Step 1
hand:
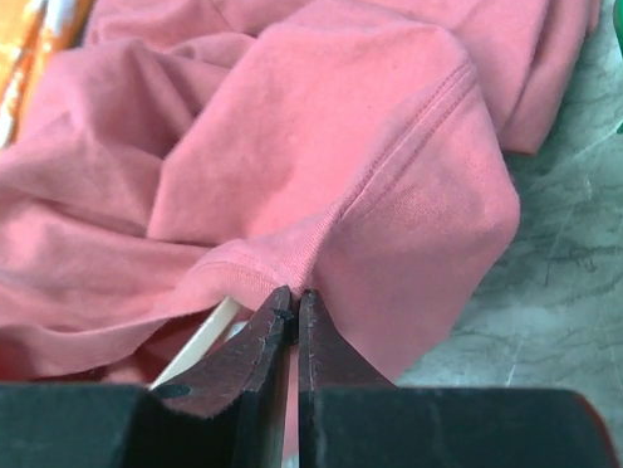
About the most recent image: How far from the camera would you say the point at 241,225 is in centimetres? 24.7 centimeters
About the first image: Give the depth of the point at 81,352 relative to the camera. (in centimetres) 26.5 centimeters
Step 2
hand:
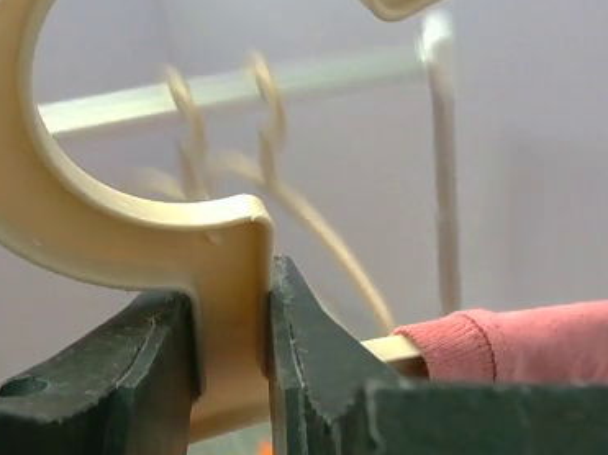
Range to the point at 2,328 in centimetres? 82.0 centimeters
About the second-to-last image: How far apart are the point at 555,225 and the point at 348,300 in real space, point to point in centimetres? 12.6 centimeters
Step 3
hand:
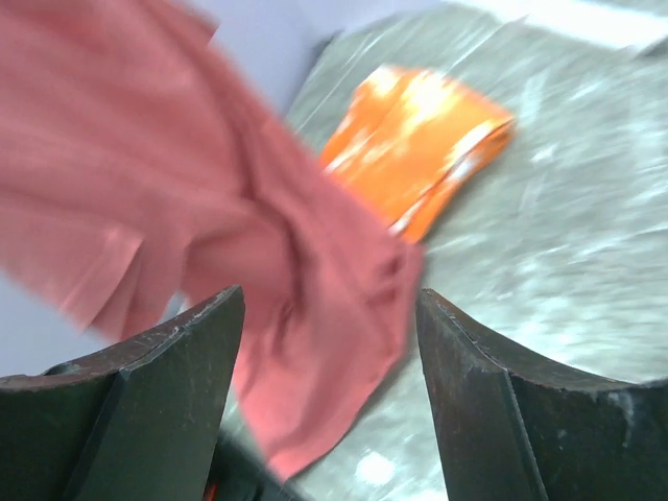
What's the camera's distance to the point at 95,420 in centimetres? 6.3 centimeters
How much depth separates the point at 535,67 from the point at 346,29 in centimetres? 34.0 centimeters
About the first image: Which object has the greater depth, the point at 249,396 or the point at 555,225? the point at 555,225
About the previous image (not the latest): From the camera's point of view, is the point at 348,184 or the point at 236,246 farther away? the point at 348,184
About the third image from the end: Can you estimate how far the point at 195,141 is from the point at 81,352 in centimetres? 13.2 centimeters
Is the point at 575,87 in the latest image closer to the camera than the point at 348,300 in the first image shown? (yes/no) no
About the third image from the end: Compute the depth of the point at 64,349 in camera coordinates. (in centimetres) 26.4 centimeters
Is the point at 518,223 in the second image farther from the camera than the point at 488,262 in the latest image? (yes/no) yes
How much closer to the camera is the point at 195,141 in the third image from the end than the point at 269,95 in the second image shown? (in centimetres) 31.4 centimeters
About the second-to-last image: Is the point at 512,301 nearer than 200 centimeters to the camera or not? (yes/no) yes
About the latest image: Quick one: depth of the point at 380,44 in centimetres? 72.5 centimeters
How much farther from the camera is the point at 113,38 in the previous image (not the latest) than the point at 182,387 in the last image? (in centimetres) 87.9 centimeters
